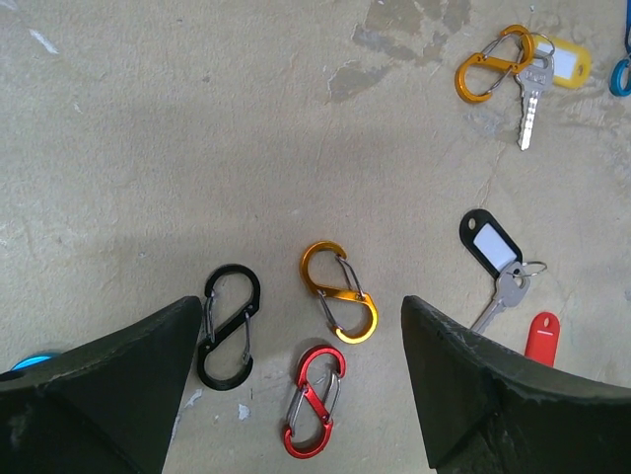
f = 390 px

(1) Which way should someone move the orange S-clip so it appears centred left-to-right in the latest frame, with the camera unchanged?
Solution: Left
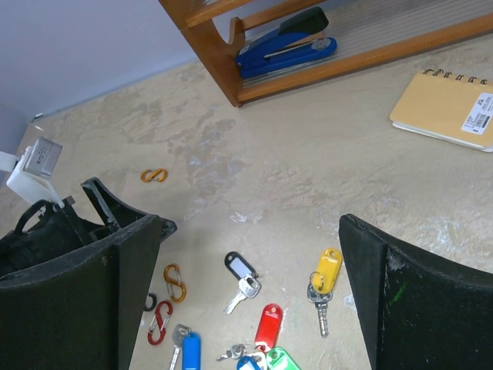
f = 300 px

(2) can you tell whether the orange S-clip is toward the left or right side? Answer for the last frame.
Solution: Left
